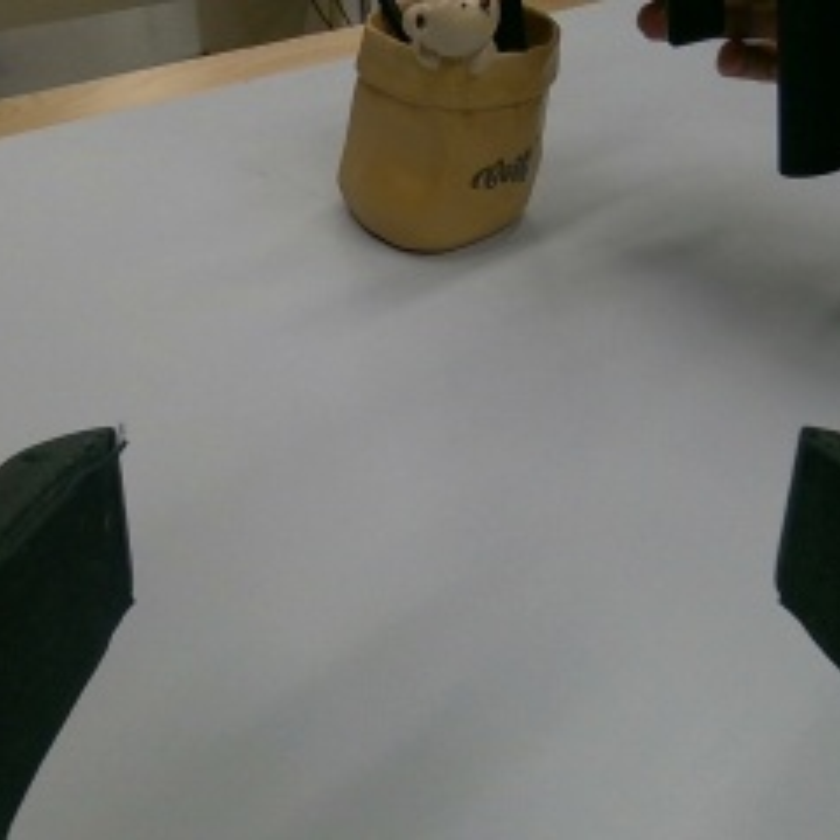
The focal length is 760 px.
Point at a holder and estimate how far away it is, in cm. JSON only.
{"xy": [446, 148], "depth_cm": 28.0}
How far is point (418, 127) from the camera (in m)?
0.278
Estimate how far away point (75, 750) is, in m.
0.165
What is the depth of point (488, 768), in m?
0.167
